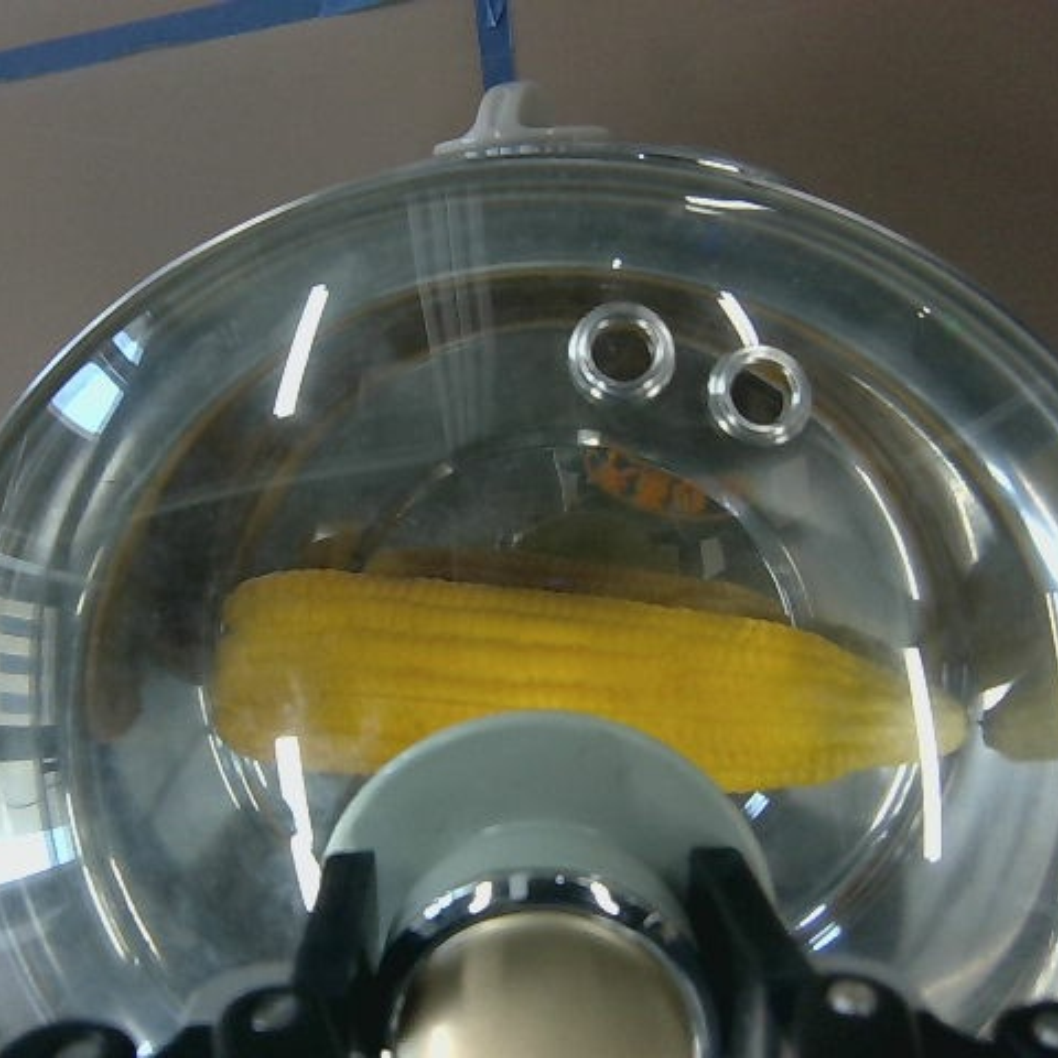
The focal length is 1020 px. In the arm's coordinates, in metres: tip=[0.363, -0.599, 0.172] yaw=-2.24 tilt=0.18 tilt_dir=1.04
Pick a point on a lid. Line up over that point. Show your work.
Lid: pixel (120, 688)
Going straight down, the gripper lands at: (532, 905)
Gap right in the picture ≈ -0.097 m
Gap up in the picture ≈ 0.016 m
Picture right, in the arm's axes = (cos(yaw), sin(yaw)) = (cos(-2.24), sin(-2.24)) = (-0.620, -0.784)
Picture up, in the arm's axes = (-sin(yaw), cos(yaw)) = (0.784, -0.620)
Move = gap right · picture right + gap up · picture up = -0.097 · (-0.620, -0.784) + 0.016 · (0.784, -0.620) = (0.073, 0.066) m
New position = tip + move = (0.363, -0.599) + (0.073, 0.066) = (0.436, -0.533) m
Distance to move = √(0.073² + 0.066²) = 0.098 m
Lined up to begin with (within 0.02 m)? 0.098 ≥ 0.02, so no
